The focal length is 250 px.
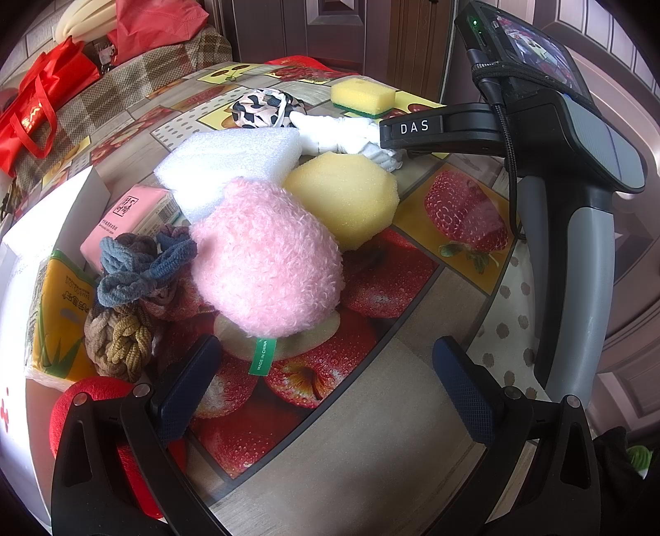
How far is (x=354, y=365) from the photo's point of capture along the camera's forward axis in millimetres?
109

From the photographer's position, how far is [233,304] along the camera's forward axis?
0.091 meters

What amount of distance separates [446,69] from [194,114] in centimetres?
41.7

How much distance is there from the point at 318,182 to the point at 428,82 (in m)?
0.401

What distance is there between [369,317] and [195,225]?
0.092 meters

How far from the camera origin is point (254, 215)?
3.73 inches

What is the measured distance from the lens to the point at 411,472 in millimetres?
80

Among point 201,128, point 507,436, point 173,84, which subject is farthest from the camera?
point 173,84

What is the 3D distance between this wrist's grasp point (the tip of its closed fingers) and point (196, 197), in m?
0.109

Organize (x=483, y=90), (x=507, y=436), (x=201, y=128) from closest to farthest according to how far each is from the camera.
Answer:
(x=507, y=436), (x=483, y=90), (x=201, y=128)

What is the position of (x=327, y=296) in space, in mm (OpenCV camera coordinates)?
(0, 10, 93)

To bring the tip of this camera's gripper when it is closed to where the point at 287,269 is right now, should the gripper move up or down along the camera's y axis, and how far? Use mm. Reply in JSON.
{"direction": "up", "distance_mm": 35}

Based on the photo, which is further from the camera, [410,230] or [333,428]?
[410,230]

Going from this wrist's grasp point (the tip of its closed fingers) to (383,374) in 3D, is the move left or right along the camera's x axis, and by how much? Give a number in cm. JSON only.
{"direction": "right", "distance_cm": 2.6}

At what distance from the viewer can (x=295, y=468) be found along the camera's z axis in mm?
84

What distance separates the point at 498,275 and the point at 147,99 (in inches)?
27.29

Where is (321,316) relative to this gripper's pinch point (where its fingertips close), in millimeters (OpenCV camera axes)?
(-2, -17, -35)

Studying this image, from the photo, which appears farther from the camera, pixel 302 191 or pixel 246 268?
pixel 302 191

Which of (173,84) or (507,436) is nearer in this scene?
(507,436)

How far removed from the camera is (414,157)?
19.2 centimetres

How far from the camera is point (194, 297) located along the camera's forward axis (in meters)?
0.125

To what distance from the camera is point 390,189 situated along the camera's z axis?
0.131m

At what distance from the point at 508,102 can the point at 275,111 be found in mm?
153

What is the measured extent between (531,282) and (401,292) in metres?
0.098

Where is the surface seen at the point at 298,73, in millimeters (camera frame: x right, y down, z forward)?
(-46, -329, 329)

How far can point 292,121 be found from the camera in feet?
0.534

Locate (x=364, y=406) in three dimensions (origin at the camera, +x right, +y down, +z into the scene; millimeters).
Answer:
(16, 59, 99)
